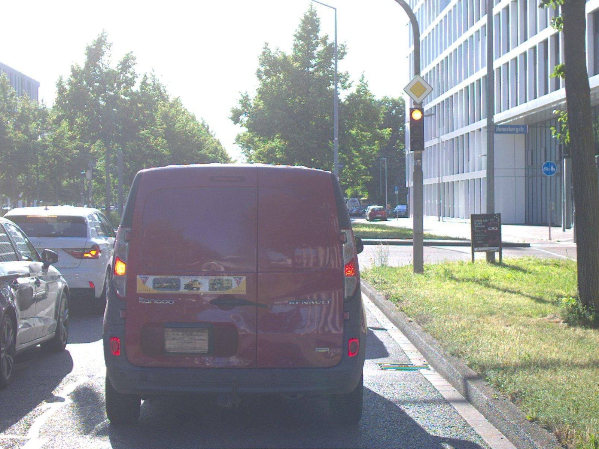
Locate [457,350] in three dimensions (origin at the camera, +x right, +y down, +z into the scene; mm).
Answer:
(1494, 1190, 12171)

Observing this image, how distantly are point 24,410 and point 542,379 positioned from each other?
158 inches

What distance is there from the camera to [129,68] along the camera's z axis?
68513 millimetres

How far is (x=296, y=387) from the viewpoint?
814 cm

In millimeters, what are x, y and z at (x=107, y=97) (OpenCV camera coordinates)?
(-10362, -6812, 69112)

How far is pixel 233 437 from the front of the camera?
844cm

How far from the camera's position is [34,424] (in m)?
8.81

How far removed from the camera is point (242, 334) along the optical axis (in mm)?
8205

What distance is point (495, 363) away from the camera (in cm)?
1110

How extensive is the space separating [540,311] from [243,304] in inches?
360

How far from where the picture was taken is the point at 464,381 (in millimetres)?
10799

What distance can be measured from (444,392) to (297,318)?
2809mm

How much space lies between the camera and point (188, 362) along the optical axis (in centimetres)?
822

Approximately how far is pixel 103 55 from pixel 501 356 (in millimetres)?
60159

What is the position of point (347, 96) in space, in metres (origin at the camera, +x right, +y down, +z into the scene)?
(2.49, -6.62, 66.81)

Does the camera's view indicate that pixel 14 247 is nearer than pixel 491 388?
No

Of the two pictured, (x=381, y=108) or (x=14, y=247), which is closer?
(x=14, y=247)

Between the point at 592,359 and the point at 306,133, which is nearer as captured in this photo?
the point at 592,359

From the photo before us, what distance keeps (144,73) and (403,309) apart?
54248 millimetres

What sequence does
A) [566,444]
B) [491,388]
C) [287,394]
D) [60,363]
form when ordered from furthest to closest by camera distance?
[60,363] → [491,388] → [287,394] → [566,444]

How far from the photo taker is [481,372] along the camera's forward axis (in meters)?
10.8

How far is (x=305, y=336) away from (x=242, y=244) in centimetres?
71

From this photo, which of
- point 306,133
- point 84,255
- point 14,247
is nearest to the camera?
point 14,247
